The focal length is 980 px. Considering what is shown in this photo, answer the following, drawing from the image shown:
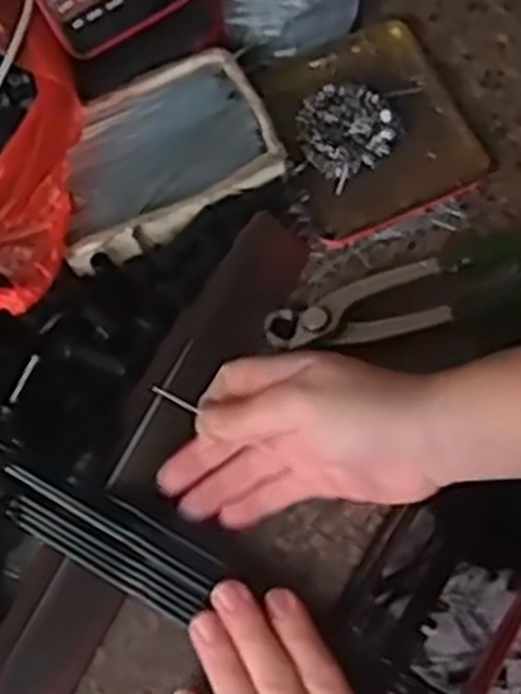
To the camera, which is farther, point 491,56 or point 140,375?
point 491,56

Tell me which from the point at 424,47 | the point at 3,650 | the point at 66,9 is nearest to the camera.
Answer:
the point at 3,650

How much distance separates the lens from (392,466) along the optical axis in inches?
15.74

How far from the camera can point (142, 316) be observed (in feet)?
1.650

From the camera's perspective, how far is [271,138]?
0.517 meters

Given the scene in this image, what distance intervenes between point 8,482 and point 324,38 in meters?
0.304

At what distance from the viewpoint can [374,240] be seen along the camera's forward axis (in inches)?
20.39

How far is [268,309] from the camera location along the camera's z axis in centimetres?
50.9

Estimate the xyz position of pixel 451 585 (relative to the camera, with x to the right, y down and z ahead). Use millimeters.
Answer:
(229, 285, 1155)

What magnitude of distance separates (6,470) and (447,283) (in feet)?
0.761

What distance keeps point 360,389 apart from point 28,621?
0.646ft

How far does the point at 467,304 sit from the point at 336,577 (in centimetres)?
15.0

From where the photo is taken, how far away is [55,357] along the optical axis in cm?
49.7

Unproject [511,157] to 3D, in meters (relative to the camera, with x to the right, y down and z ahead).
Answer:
(0.136, -0.103, 0.525)

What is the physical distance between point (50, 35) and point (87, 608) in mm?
285

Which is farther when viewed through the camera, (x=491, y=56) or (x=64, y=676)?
(x=491, y=56)

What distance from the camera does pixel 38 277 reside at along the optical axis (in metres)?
0.484

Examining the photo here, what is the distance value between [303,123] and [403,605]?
774mm

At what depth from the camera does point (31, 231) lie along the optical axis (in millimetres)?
506

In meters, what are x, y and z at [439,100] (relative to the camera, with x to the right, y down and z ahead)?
(0.101, -0.138, 0.543)

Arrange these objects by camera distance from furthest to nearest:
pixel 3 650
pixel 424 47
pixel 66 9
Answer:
pixel 424 47
pixel 66 9
pixel 3 650

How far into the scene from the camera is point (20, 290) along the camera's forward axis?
1.570ft
